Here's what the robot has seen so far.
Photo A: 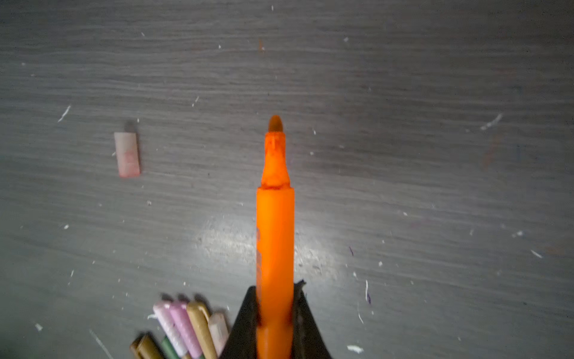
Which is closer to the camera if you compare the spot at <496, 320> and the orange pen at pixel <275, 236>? orange pen at pixel <275, 236>
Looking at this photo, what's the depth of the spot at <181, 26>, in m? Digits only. 0.152
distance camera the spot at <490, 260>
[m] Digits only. 0.140
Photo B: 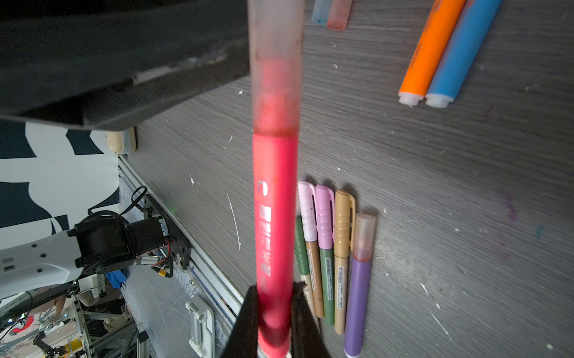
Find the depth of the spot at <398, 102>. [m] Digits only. 0.149
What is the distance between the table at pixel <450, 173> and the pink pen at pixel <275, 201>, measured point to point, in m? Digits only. 0.140
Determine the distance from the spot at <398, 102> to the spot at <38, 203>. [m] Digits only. 0.788
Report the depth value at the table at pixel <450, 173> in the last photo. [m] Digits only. 0.137
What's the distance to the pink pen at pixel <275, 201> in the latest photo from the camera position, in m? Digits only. 0.064
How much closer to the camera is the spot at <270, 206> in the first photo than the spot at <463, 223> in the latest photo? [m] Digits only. 0.066
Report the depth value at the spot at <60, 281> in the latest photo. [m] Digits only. 0.293
